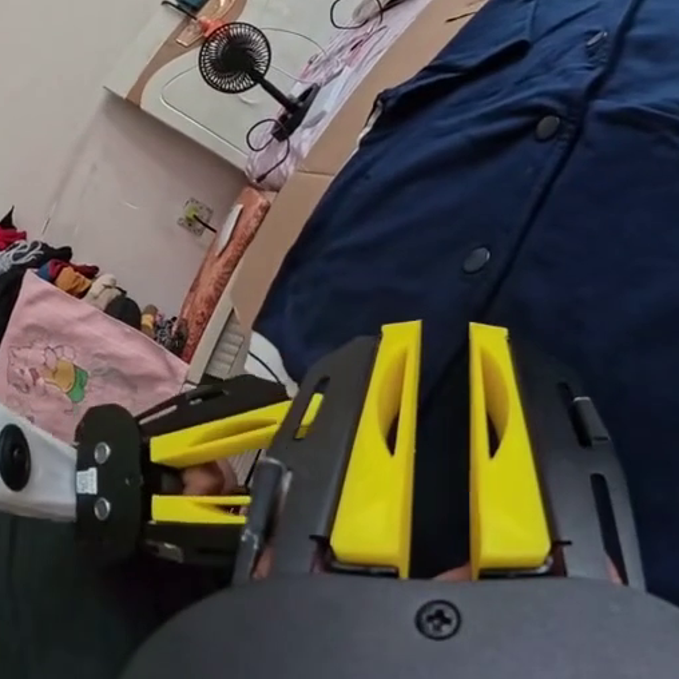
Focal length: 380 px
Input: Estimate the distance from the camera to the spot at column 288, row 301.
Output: I'd say 22.9 inches.
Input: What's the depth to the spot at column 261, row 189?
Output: It's about 59.1 inches away.
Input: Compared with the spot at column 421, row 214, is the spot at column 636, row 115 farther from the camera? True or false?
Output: False
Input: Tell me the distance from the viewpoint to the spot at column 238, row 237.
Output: The camera is 52.7 inches from the spot at column 238, row 237.
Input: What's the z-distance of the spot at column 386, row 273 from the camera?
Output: Close to 15.3 inches.
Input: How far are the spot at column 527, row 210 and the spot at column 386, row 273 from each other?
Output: Approximately 6.5 inches.
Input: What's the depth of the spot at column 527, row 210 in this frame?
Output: Maybe 10.1 inches.
